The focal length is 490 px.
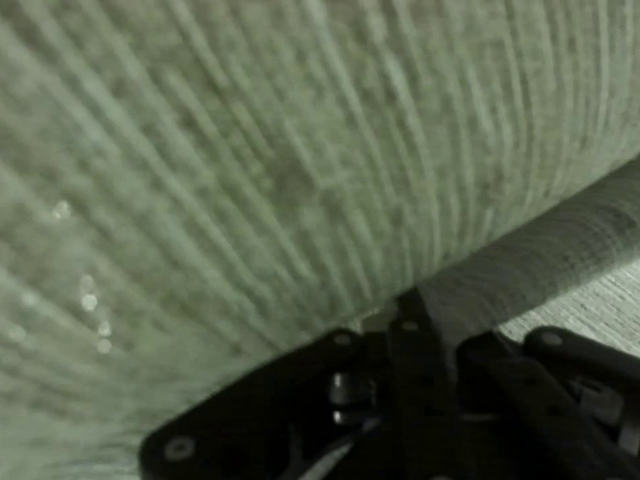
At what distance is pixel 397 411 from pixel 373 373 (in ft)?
0.109

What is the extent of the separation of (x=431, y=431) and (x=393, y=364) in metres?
0.023

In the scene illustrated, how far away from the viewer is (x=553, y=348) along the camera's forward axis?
0.115 metres

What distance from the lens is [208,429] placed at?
9.0cm

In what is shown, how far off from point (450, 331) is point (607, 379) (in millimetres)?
35

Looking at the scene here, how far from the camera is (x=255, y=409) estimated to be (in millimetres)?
96

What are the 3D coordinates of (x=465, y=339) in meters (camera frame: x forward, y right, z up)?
(0.122, 0.036, -0.025)

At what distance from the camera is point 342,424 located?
0.402 feet

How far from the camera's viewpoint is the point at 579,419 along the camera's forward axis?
0.086 m

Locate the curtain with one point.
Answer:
(263, 154)

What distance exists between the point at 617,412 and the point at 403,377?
0.050 m

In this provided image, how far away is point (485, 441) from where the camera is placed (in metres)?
0.090

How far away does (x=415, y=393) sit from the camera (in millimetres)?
94

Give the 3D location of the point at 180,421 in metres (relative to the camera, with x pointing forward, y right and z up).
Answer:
(0.093, -0.027, -0.035)

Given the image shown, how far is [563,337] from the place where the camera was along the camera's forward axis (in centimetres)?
11.8
